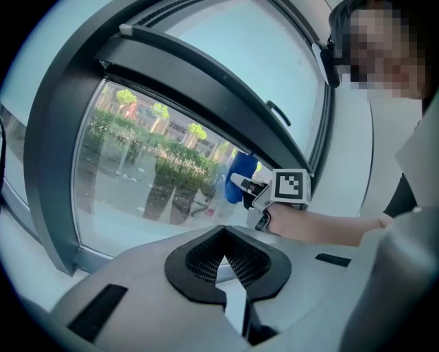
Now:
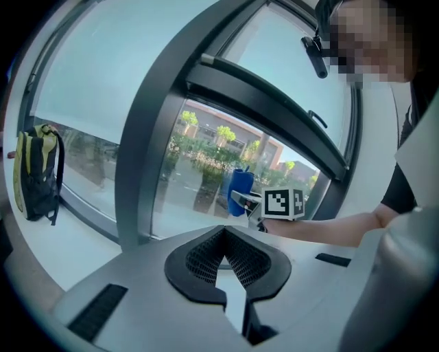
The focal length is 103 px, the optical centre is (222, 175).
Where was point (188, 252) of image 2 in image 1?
on the gripper
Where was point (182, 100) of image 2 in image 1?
[97, 81]
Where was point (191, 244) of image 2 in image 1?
on the gripper
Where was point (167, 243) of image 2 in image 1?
on the gripper
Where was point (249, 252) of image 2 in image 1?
on the gripper
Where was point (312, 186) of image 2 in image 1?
hidden
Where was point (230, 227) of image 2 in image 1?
on the gripper
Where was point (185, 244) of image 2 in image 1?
on the gripper
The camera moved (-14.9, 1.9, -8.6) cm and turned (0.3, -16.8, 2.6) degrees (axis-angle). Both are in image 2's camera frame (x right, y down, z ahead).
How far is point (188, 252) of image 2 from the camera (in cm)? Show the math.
In image 1: it moves with the camera, so can't triangulate
Estimated depth ≈ 5.6 cm
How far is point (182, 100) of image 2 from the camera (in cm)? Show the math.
In image 1: (97, 81)
Lens distortion: too large to triangulate
Estimated depth ≈ 25.9 cm
